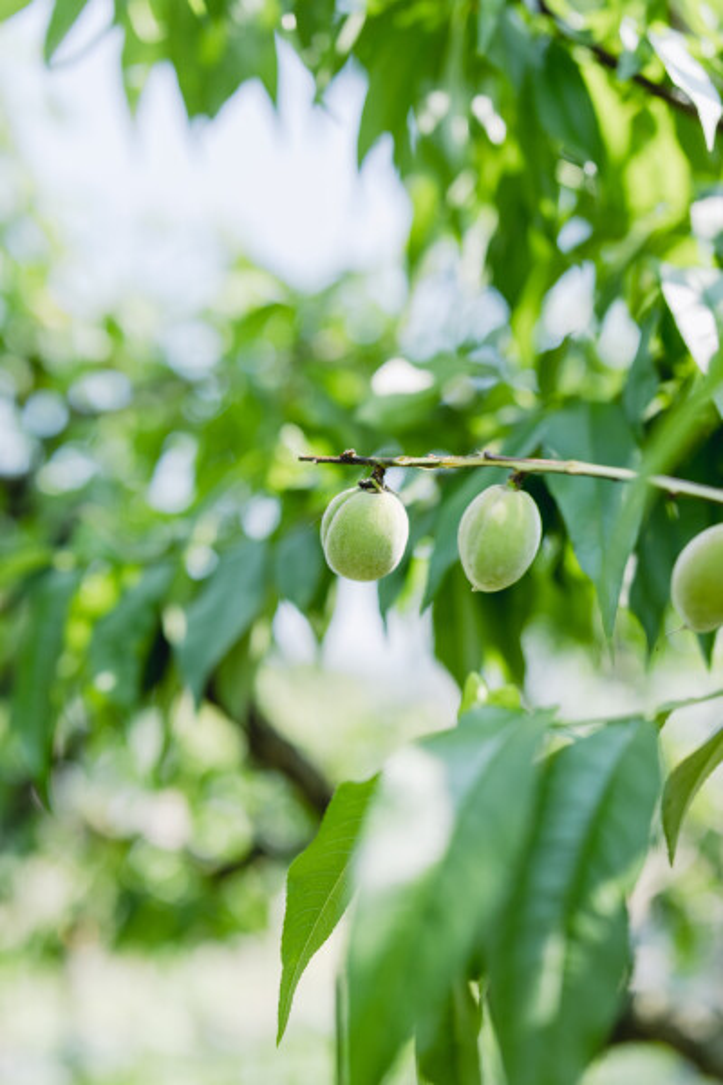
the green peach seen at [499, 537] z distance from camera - 54.0 centimeters
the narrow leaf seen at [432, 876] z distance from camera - 38.7 centimeters
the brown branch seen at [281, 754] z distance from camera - 138.3 centimeters
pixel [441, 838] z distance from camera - 39.4 centimeters
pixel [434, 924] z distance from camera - 38.3 centimeters
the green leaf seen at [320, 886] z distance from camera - 51.8 centimeters
